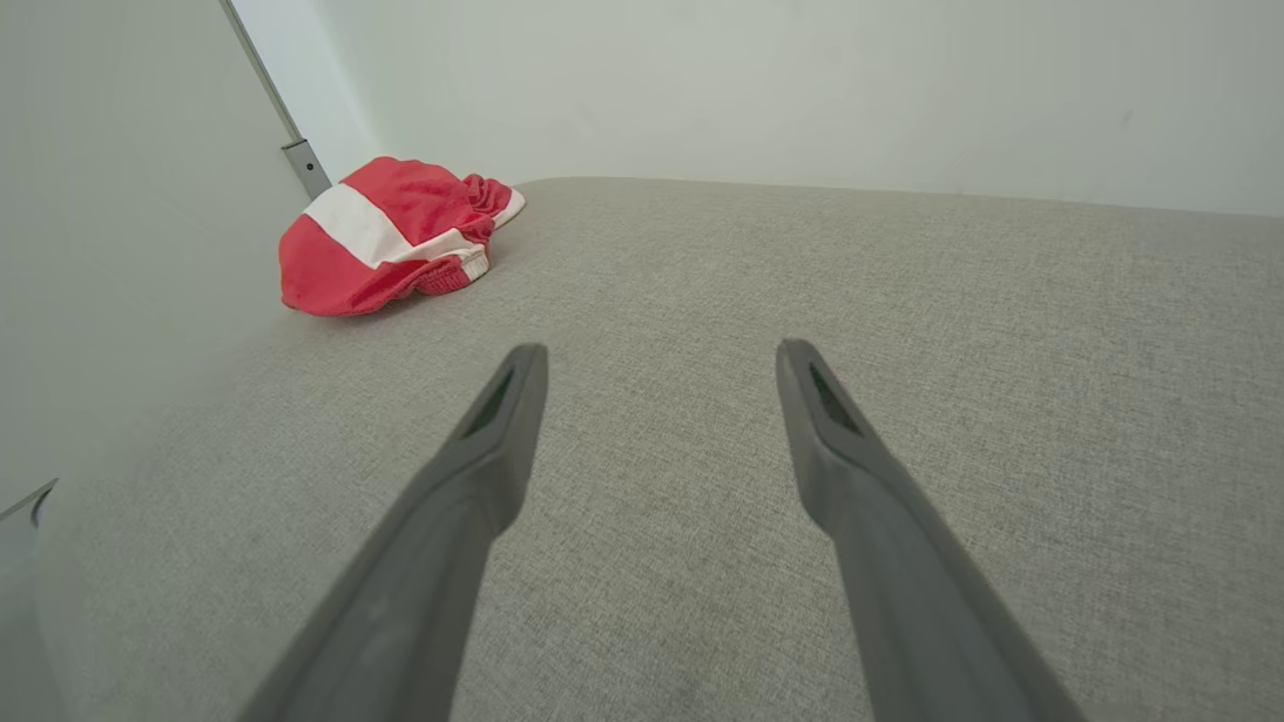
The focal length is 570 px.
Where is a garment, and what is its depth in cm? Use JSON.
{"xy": [386, 238], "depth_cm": 39.9}
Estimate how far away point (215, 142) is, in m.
0.89
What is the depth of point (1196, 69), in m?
0.40
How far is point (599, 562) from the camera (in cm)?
18.9
